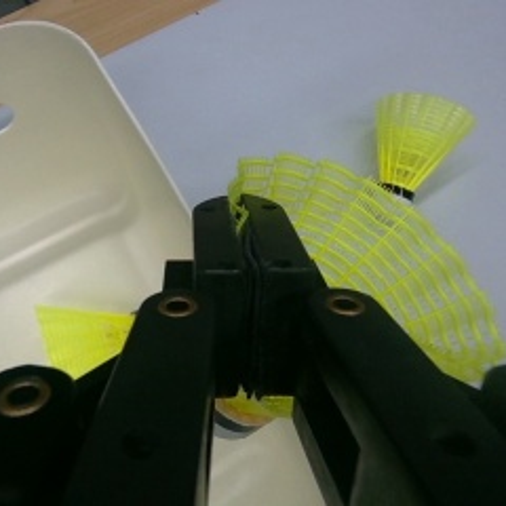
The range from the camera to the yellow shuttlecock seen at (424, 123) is 0.292 m.
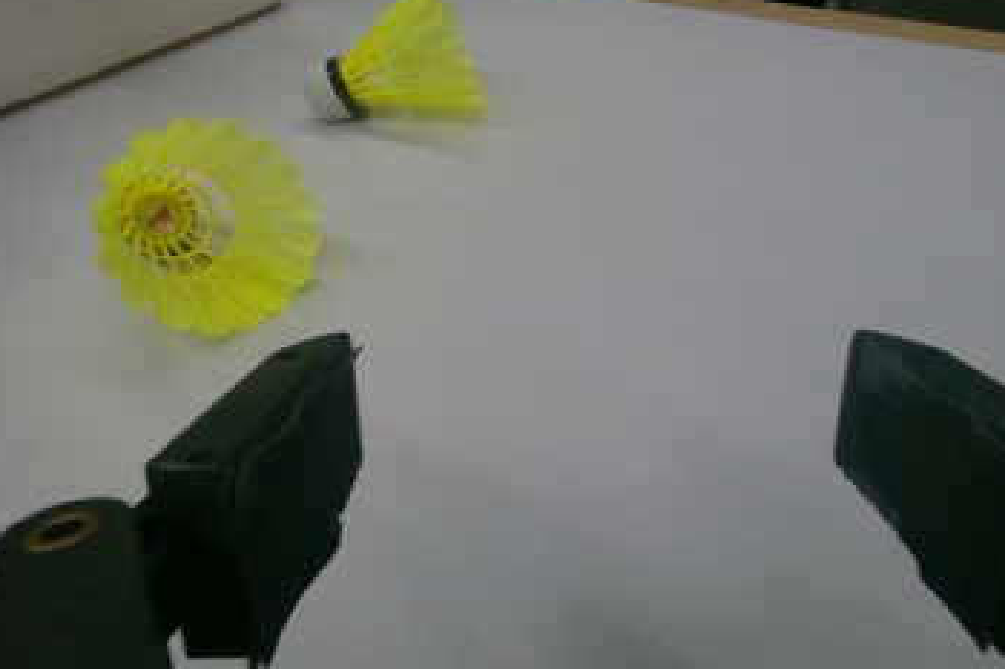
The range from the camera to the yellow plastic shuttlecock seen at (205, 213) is 0.213 m.
